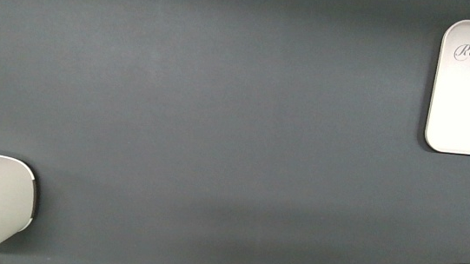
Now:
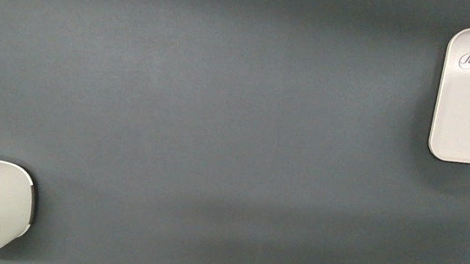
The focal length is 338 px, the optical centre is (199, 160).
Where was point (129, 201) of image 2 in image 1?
[129, 194]
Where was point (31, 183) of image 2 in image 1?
[33, 178]
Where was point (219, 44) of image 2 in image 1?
[216, 39]
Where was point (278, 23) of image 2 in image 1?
[274, 17]
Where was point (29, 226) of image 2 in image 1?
[31, 220]
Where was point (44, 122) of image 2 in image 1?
[45, 118]
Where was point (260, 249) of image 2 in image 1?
[259, 241]
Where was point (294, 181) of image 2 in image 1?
[292, 173]
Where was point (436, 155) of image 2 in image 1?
[433, 147]
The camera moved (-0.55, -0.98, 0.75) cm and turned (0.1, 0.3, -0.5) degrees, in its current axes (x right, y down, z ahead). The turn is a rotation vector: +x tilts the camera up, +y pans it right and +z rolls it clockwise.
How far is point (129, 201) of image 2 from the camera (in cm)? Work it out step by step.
Match in image 1: (129, 194)
Lens distortion: small
Without the rotation = (129, 194) rotated by (-0.1, -0.3, 0.5) degrees = (127, 194)
Parallax in y = 194 - 201 = -7 px, too small to triangulate
Estimated depth: about 58.3 cm
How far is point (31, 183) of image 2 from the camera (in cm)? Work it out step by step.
Match in image 1: (33, 178)
Lens distortion: small
Without the rotation = (33, 178) rotated by (-0.1, -0.3, 0.5) degrees = (31, 177)
Parallax in y = 177 - 183 = -6 px, too small to triangulate
Estimated depth: about 56.9 cm
